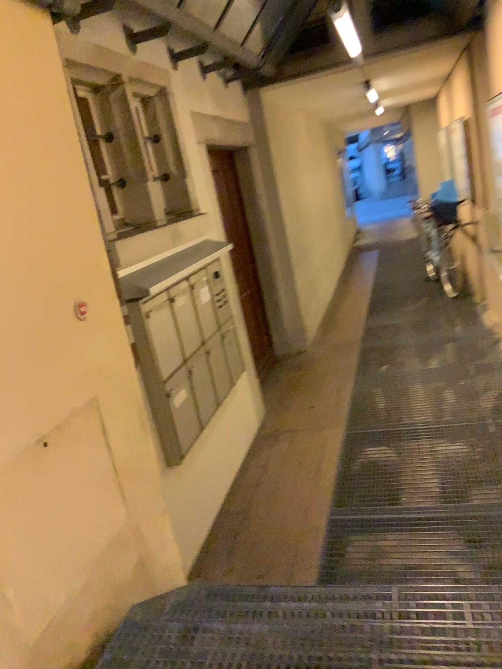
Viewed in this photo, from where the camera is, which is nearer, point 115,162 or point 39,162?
point 39,162

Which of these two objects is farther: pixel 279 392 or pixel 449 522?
pixel 279 392

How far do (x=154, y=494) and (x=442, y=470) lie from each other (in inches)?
69.9

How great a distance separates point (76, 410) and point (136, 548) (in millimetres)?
679

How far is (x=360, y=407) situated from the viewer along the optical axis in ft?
13.8

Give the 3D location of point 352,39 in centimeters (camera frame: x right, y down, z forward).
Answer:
(67, -188, 361)

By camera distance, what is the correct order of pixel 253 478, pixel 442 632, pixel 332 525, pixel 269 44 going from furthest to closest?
pixel 269 44
pixel 253 478
pixel 332 525
pixel 442 632

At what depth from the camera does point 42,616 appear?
161 cm

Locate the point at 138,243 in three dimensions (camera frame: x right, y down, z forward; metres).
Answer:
(-0.55, -0.42, 2.73)

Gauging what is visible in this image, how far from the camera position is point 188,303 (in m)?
2.95

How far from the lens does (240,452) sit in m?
3.71

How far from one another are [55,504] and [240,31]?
3073 millimetres

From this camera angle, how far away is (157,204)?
3127mm

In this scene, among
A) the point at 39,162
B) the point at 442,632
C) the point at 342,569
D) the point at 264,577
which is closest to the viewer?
the point at 442,632

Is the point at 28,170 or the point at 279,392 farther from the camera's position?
the point at 279,392

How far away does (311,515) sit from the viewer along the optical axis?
9.88 ft

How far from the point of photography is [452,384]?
424 centimetres

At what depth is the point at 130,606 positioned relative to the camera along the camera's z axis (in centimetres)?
204

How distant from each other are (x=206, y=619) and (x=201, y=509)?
111cm

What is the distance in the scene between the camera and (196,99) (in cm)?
380

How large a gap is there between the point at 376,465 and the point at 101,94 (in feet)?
8.57

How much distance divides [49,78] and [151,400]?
4.44ft

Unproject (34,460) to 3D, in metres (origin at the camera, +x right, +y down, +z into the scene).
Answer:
(-0.64, 0.39, 1.63)
